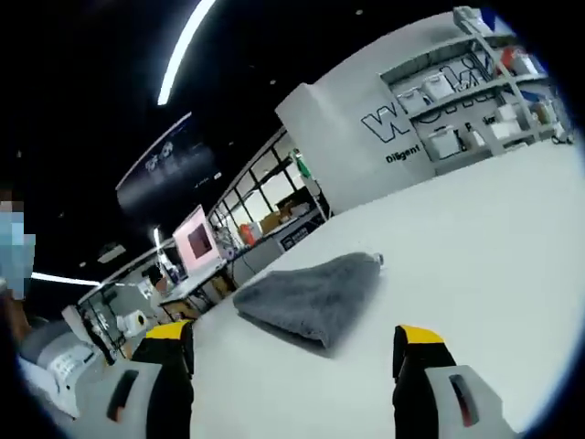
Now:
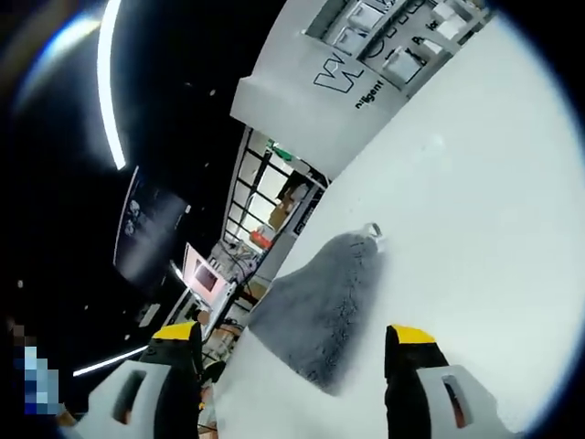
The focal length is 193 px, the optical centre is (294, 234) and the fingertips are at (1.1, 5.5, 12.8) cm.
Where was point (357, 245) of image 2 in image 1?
[370, 263]
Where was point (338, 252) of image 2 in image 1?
[351, 263]
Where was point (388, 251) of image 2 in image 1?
[386, 276]
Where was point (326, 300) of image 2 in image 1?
[325, 297]
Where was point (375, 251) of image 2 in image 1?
[377, 273]
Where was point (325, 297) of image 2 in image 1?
[325, 295]
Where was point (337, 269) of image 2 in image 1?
[344, 277]
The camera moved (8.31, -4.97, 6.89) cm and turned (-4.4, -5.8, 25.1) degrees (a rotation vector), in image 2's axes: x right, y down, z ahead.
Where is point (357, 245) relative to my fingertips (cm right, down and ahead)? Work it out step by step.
In image 1: (370, 263)
Lens distortion: too large to triangulate
Estimated depth ≈ 20.9 cm
Right of the camera ≈ 7.2 cm
Down from the camera ≈ 1.3 cm
Offset = (right, down, depth) - fingertips = (7.2, 1.3, 20.9) - (1.1, 5.5, 12.8) = (6.1, -4.2, 8.1) cm
Is that point where the fingertips would close? no
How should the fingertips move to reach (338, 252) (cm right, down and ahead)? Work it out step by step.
In image 1: (351, 263)
Lens distortion: too large to triangulate
Estimated depth ≈ 22.7 cm
Right of the camera = (x - centre x) · depth / focal length = (338 - 294) · 22.7 / 193 = 5.2 cm
Down from the camera = (y - centre y) · depth / focal length = (252 - 234) · 22.7 / 193 = 2.1 cm
Offset = (right, down, depth) - fingertips = (5.2, 2.1, 22.7) - (1.1, 5.5, 12.8) = (4.1, -3.4, 9.9) cm
Is that point where the fingertips would close? no
